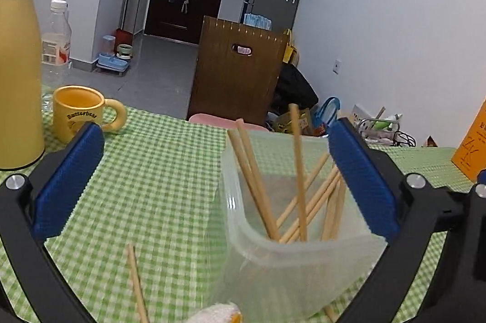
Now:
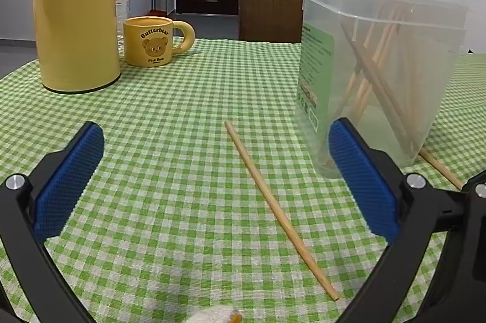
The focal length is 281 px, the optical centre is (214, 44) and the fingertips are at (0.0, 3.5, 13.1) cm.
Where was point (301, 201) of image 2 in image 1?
out of view
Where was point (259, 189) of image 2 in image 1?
out of view
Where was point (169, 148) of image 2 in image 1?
[69, 264]
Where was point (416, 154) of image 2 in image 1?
[318, 309]
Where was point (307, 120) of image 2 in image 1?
[213, 253]
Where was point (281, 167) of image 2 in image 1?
[170, 306]
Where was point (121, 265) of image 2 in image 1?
out of view
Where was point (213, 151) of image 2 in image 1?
[109, 276]
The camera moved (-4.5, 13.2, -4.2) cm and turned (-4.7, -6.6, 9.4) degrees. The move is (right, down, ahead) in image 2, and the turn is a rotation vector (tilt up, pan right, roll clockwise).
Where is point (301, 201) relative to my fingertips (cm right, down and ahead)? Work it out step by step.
Match in image 1: out of view, so can't triangulate
Depth ≈ 20.6 cm
Right of the camera ≈ 7.4 cm
Down from the camera ≈ 13.5 cm
Offset = (right, down, depth) − fingertips = (7.4, 13.5, 20.6) − (0.0, 3.5, 13.1) = (7.4, 10.0, 7.5) cm
Would closing now pinch that exact spot? no
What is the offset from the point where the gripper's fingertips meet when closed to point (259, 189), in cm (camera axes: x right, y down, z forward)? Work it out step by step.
Match in image 1: out of view, so can't triangulate
Depth ≈ 22.3 cm
Right of the camera ≈ 3.9 cm
Down from the camera ≈ 12.9 cm
Offset = (right, down, depth) − fingertips = (3.9, 12.9, 22.3) − (0.0, 3.5, 13.1) = (3.9, 9.4, 9.2) cm
Would closing now pinch that exact spot? no
